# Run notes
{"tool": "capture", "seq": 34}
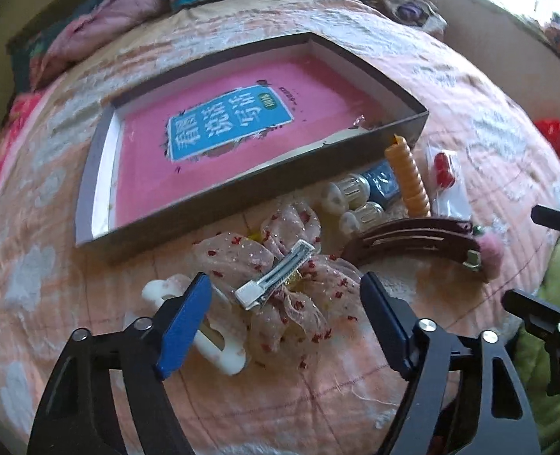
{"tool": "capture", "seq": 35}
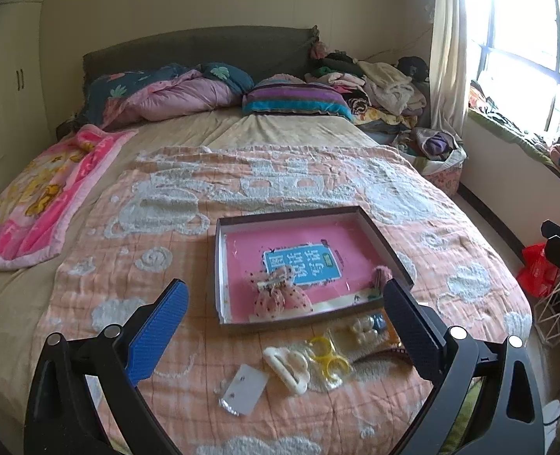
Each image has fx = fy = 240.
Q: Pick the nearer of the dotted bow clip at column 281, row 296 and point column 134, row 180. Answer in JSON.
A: {"answer": "dotted bow clip at column 281, row 296"}
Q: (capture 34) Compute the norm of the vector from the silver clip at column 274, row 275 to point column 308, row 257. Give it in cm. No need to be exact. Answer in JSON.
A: {"answer_cm": 2}
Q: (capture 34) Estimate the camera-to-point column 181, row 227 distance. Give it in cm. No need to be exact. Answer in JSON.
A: {"answer_cm": 16}
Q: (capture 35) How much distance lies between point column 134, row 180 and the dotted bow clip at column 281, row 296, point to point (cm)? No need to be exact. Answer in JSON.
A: {"answer_cm": 58}
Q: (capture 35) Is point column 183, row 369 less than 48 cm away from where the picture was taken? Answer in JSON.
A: {"answer": true}
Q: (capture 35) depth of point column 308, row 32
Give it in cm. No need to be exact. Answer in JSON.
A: {"answer_cm": 162}
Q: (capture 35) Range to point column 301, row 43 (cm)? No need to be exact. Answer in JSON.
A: {"answer_cm": 163}
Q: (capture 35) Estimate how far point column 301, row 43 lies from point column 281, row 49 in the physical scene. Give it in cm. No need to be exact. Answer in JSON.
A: {"answer_cm": 20}
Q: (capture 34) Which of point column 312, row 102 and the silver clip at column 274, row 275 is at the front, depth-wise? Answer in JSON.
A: {"answer": "silver clip at column 274, row 275"}
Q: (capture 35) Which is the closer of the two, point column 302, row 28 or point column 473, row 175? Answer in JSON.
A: {"answer": "point column 473, row 175"}
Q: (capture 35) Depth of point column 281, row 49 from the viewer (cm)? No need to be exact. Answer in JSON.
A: {"answer_cm": 164}
